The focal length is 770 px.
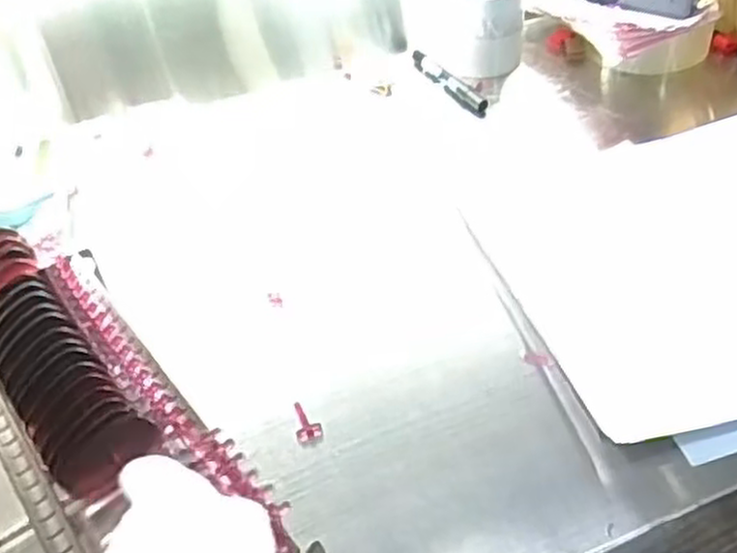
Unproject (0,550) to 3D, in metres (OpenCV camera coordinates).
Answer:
(-0.222, 0.165, 0.461)

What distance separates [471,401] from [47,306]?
0.28 meters

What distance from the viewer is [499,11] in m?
0.79

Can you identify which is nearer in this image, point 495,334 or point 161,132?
point 495,334

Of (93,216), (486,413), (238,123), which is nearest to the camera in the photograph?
(486,413)

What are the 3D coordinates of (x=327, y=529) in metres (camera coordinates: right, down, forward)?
(-0.024, 0.148, 0.449)

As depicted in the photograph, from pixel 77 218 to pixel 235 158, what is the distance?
161mm

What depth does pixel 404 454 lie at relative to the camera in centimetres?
48.2

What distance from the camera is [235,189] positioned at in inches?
29.32

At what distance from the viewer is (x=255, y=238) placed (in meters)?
0.68

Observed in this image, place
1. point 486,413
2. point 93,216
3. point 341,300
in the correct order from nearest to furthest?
point 486,413, point 341,300, point 93,216

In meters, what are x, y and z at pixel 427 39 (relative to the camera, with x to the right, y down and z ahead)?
(0.066, -0.263, 0.847)

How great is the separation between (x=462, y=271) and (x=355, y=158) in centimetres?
21.6

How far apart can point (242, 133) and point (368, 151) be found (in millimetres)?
129

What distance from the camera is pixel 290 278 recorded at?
0.61 m

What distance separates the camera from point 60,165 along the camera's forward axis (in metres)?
0.73

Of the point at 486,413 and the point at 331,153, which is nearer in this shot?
the point at 486,413

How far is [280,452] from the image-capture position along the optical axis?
19.35 inches

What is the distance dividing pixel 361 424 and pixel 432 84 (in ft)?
1.47

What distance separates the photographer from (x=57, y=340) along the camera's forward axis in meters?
0.45

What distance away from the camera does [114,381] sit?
0.43 metres

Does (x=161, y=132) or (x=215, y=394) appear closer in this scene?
(x=215, y=394)

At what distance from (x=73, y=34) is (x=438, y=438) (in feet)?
2.01
